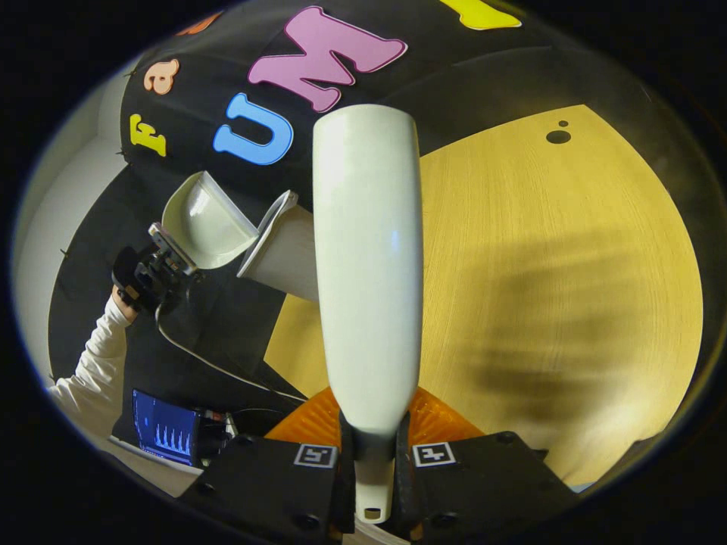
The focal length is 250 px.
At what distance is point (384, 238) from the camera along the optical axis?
0.249 feet

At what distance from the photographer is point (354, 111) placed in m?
0.072

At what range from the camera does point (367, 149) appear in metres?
0.073

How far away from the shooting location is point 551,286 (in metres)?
0.216

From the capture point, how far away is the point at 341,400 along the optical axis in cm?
8.7

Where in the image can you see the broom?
(367,257)

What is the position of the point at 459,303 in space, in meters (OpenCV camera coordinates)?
(0.128, 0.044, 0.314)

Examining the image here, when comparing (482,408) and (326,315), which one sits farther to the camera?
(482,408)

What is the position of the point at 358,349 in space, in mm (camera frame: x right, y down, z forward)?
(-2, 29, 80)

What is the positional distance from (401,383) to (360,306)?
0.037m

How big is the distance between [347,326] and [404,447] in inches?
2.18

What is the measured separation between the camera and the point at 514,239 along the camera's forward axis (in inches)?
11.18

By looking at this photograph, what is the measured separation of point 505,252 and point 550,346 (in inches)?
5.92

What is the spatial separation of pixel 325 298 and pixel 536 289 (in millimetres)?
252

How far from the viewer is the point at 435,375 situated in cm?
28.6

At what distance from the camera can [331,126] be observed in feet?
0.248

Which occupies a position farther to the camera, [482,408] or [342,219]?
[482,408]

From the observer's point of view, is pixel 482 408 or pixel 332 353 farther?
pixel 482 408
